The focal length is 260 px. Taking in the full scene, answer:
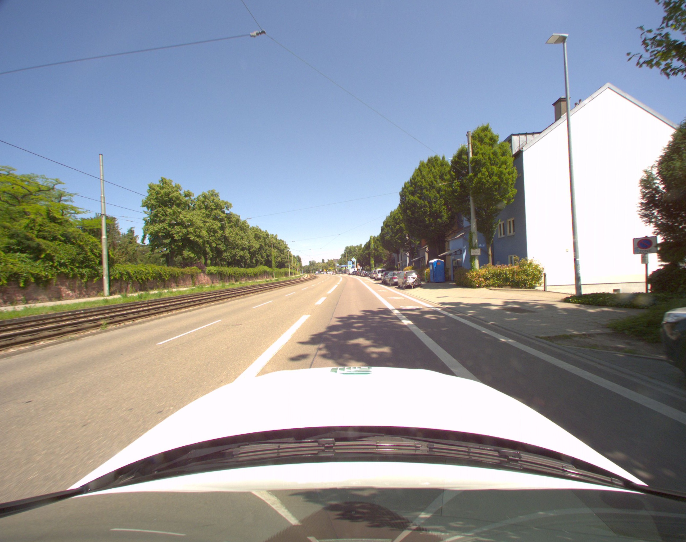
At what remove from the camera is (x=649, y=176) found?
829cm

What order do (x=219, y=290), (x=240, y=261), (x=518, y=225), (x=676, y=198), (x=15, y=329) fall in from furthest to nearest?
(x=240, y=261)
(x=219, y=290)
(x=518, y=225)
(x=15, y=329)
(x=676, y=198)

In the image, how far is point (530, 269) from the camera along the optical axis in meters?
16.9

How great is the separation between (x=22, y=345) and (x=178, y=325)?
353cm

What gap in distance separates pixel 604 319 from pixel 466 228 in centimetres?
1829

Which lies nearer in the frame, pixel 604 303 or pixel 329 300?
pixel 604 303

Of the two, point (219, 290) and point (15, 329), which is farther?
point (219, 290)

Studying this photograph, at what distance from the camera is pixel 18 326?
1026 centimetres

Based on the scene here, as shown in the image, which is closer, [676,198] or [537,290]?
[676,198]

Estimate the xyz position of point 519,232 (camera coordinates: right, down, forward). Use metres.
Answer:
(12.25, -2.62, 18.35)

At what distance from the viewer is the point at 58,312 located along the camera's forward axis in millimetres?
12498

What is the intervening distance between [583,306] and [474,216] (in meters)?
10.1

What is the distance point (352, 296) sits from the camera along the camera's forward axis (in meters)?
15.2

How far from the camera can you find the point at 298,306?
38.5ft

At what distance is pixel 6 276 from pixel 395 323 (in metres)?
22.8

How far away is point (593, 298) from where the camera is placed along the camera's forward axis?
904cm

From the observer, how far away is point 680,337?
3181mm

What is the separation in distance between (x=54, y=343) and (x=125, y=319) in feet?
16.7

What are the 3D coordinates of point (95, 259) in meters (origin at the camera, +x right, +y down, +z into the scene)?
(-20.03, -0.77, 20.34)

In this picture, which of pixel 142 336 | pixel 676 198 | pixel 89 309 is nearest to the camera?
pixel 142 336

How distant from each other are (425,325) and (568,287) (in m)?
16.5

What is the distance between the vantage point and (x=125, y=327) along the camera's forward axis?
337 inches

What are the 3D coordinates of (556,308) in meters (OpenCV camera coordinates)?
(7.04, 1.30, 8.64)
